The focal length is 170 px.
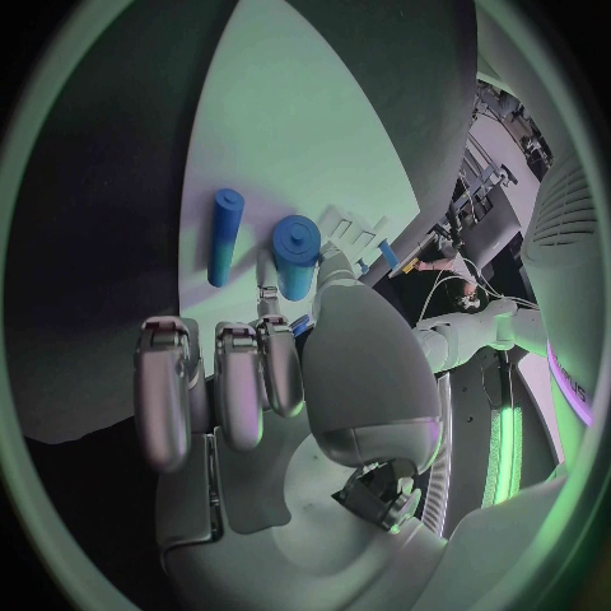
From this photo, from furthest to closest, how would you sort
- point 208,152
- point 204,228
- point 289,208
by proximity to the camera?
point 289,208 → point 204,228 → point 208,152

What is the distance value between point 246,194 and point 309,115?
46 mm

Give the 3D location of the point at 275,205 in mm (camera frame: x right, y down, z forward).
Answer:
(-16, -50, 100)

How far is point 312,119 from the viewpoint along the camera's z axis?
0.216 feet

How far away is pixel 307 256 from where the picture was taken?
113 mm

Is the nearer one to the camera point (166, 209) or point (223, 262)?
point (166, 209)

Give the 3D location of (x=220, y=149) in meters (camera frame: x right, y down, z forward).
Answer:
(-0.034, -0.053, 0.057)

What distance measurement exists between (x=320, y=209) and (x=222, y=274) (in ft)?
0.274

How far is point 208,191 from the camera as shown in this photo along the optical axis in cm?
6.8

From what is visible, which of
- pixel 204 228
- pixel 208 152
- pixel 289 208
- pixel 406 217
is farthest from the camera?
pixel 406 217

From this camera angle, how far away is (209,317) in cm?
15.2

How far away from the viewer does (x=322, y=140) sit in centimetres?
7.9

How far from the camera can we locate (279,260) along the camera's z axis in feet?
0.378

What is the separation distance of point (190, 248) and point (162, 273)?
25 millimetres

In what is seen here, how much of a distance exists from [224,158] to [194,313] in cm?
10.9

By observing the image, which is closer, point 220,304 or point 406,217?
point 220,304

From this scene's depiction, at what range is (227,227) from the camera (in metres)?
0.071

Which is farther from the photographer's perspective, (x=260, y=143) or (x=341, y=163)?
(x=341, y=163)

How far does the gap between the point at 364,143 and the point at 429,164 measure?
158 millimetres

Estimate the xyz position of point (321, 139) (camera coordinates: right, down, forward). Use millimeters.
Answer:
(11, -74, 78)

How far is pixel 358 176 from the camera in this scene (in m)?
0.117

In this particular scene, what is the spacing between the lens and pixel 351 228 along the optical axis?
14.6 centimetres

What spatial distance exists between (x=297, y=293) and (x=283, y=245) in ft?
0.130
